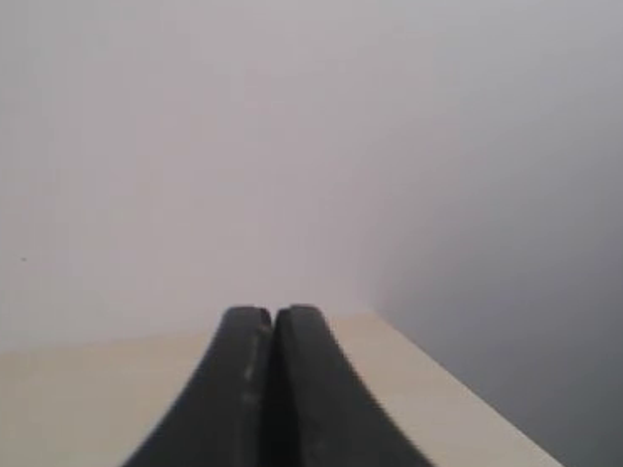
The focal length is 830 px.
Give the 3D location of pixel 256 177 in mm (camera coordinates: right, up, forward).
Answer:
(-48, 49, 730)

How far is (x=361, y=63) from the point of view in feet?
2.388

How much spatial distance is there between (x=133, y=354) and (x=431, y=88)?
1.167ft

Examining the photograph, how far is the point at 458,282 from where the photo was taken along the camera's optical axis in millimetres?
851

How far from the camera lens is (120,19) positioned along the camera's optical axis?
2.093 ft

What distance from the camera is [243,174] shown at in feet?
2.376

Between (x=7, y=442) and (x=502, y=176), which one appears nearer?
(x=7, y=442)

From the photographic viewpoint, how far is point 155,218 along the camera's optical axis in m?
0.708

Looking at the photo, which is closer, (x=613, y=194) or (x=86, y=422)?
(x=86, y=422)

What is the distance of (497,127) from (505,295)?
0.182 metres

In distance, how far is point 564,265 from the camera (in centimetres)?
89.2

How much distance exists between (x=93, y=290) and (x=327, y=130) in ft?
0.808

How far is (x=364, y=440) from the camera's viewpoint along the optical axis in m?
0.084

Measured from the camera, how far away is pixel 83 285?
706 mm

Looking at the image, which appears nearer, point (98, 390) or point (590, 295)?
point (98, 390)

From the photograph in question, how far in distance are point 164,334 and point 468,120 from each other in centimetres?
34.5

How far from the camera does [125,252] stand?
70.9 cm

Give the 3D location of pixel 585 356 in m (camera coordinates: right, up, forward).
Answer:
(0.295, -0.130, 0.944)

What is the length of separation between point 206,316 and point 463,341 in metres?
0.279

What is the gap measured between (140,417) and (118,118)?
0.232 m

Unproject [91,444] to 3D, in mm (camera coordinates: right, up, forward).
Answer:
(-150, -143, 584)
